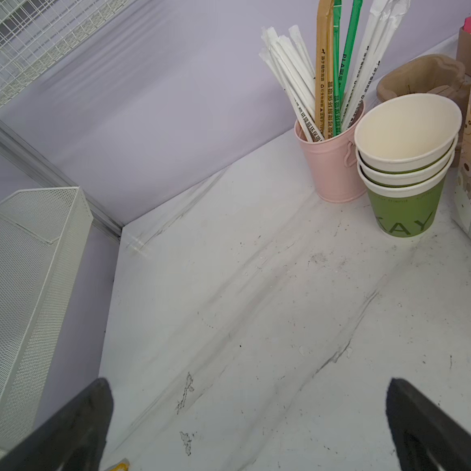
lateral gap from the gripper to the pink cup: 110 mm right
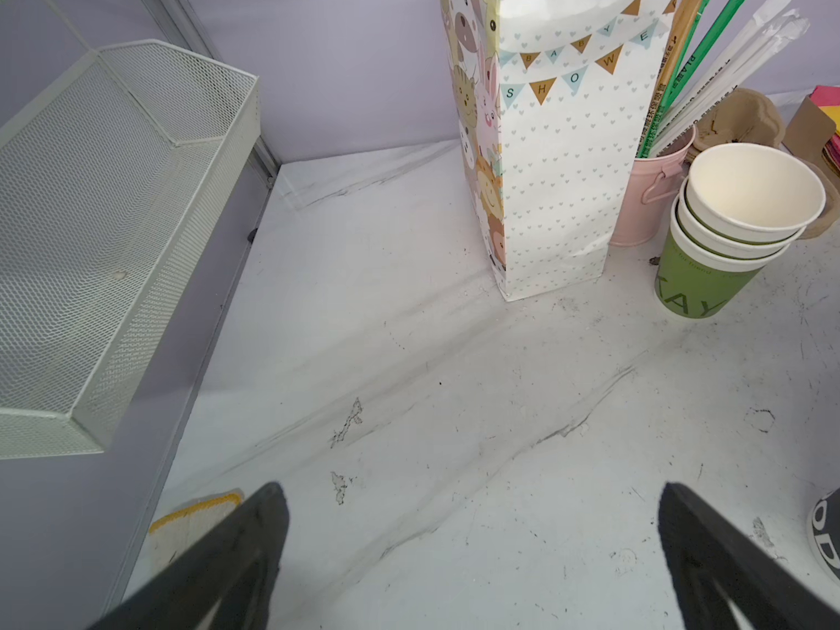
lateral gap from the gripper to the white patterned paper bag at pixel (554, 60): 51 mm right
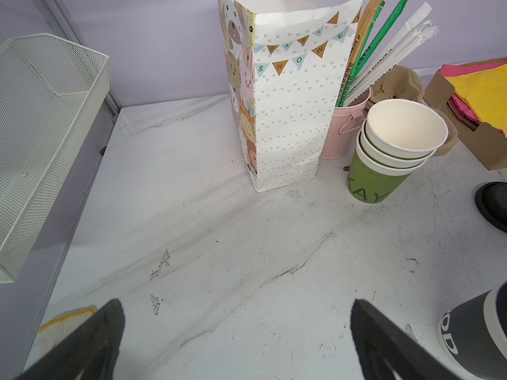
lateral gap from the gripper to the white patterned paper bag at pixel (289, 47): 55 mm right
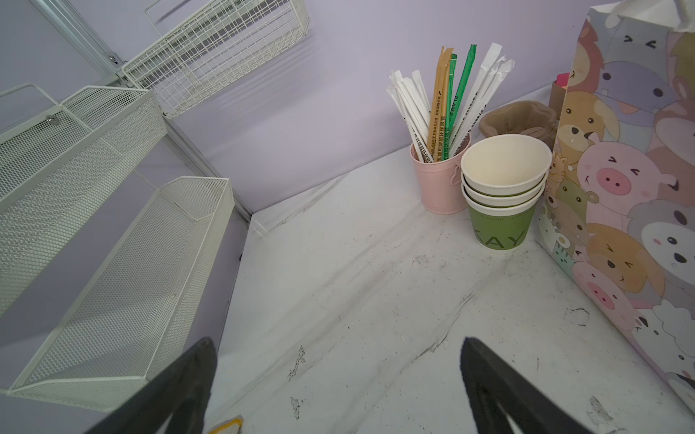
lateral gap from the gripper to the bag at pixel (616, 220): 242 mm right
